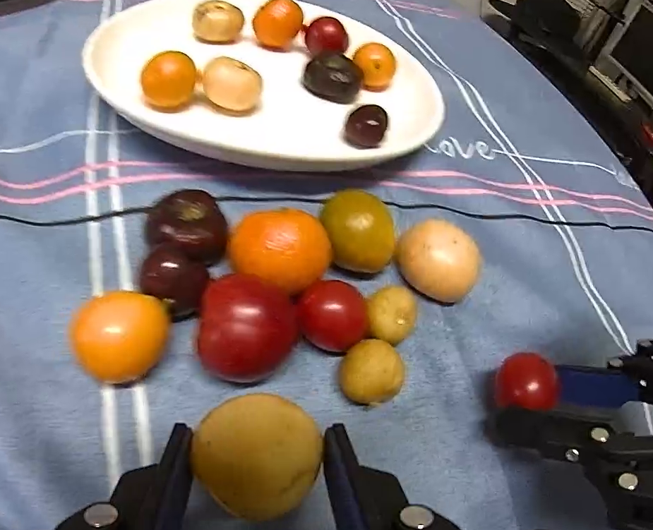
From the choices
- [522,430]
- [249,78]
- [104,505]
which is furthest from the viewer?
[249,78]

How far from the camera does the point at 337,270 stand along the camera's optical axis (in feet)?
0.715

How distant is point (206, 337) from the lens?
0.148m

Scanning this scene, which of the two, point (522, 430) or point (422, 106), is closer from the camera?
point (522, 430)

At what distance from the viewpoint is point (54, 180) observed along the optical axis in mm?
203

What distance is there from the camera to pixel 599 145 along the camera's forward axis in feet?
1.396

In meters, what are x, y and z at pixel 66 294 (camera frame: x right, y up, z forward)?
(-0.116, -0.011, 0.169)

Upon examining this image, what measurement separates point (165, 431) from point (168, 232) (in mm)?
86

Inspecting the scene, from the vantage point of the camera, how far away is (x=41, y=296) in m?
0.164

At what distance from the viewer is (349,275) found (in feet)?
0.716

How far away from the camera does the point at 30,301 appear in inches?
6.31

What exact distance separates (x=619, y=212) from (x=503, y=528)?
1.069 ft

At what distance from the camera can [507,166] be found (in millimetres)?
321

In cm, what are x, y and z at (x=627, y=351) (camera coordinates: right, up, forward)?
(21.6, -5.0, 24.8)

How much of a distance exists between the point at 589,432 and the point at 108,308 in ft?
0.611

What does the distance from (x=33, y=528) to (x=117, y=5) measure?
465 millimetres

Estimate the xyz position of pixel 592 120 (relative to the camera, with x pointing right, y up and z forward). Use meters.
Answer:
(0.683, 0.382, 0.907)

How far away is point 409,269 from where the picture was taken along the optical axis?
21.7 centimetres

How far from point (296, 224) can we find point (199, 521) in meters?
0.124

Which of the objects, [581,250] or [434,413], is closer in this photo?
[434,413]

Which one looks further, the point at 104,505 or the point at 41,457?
the point at 41,457

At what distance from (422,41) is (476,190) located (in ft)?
0.752

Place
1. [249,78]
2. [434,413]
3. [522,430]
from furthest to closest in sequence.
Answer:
[249,78]
[434,413]
[522,430]
